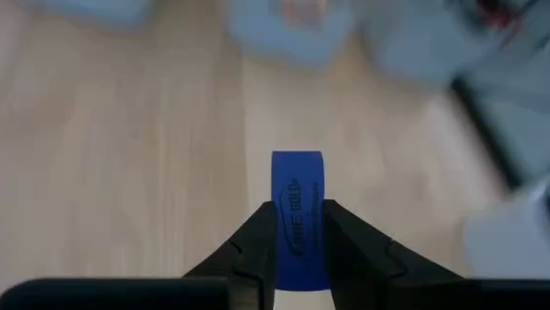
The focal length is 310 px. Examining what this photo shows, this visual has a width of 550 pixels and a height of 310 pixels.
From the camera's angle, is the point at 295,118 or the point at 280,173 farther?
the point at 295,118

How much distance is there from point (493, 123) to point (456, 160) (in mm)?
89

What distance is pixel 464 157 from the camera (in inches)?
14.22

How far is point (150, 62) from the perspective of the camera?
287 mm

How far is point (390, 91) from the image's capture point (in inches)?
15.29

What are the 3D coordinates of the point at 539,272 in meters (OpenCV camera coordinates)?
(0.191, 0.085, 0.226)

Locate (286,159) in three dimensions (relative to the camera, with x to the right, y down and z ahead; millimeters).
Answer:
(4, 2, 108)

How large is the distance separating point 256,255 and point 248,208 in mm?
173

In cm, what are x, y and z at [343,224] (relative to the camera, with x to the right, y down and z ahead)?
(1.9, 1.9, 8.4)

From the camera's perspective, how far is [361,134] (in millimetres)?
326

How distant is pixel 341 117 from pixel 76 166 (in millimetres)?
244

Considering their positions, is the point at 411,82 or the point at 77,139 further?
the point at 411,82

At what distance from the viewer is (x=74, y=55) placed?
263 mm

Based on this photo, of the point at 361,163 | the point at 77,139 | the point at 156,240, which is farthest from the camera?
the point at 361,163

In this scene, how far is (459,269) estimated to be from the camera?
0.884 feet

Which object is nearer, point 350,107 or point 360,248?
point 360,248

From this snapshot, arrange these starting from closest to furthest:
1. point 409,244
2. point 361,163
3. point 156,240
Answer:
point 156,240
point 409,244
point 361,163

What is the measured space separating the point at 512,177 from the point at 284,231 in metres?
0.370

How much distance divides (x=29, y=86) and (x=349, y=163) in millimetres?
274

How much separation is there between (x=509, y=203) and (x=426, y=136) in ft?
0.405

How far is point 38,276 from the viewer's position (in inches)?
6.68

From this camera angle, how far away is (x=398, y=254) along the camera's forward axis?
6.7 centimetres

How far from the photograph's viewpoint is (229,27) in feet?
1.066
